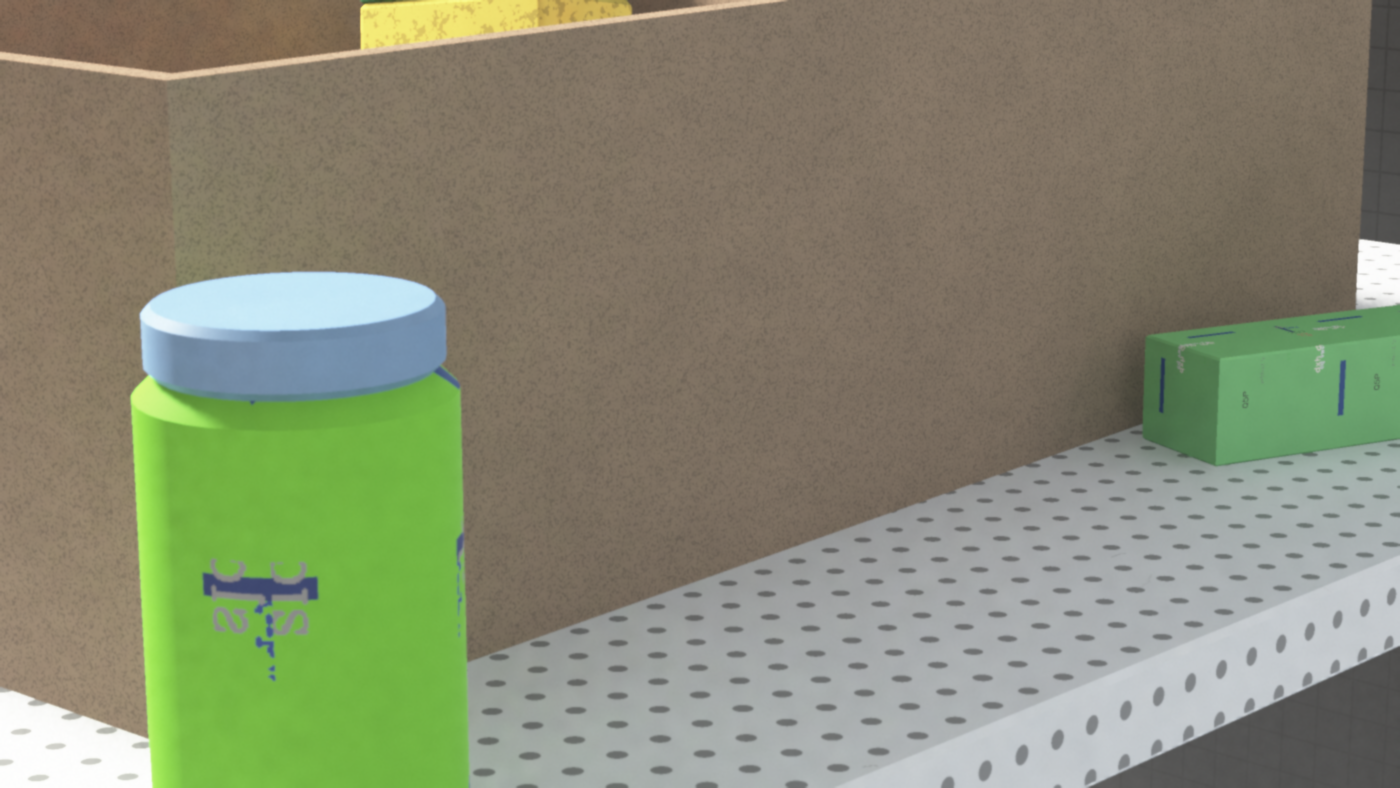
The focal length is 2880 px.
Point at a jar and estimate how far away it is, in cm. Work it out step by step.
Position in the image: (301, 535)
Edge pixels: (138, 535), (463, 528)
Span in the image = sqrt((463 - 138)^2 + (535 - 528)^2) = 325 px
True span: about 6.9 cm
Depth = focal length * true span / span in the image = 2880 * 6.9 / 325 = 61.1 cm
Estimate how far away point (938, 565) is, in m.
0.877
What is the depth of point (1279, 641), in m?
0.838
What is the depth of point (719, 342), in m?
0.853
